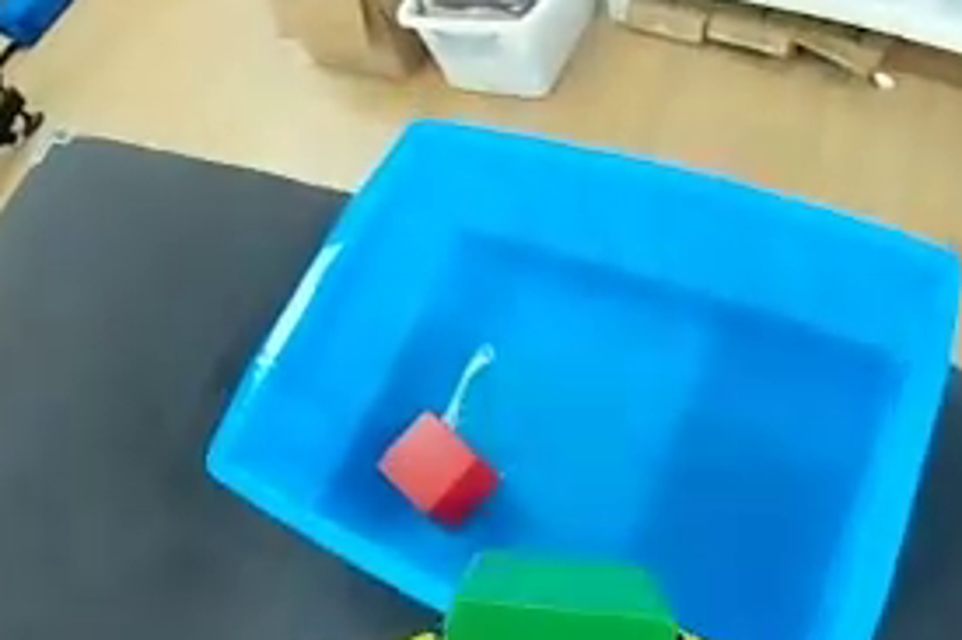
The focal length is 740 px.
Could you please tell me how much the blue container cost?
I'm sorry, but the photo can't tell me what the blue container cost.

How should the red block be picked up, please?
Please grip it gently but firmly on two opposite sides, then lift it straight up to clear the walls around it.

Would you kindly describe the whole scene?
A blue container sits on a dark grey surface with a red block inside it, next to a thin pale strip. A green block is at the bottom edge of the view, close to the camera. In the background there is a light brown floor with a white bin and some cardboard.

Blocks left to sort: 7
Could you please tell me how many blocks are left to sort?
There are 7 blocks left to sort.

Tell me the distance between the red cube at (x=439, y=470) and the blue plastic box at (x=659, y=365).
9.8 cm.

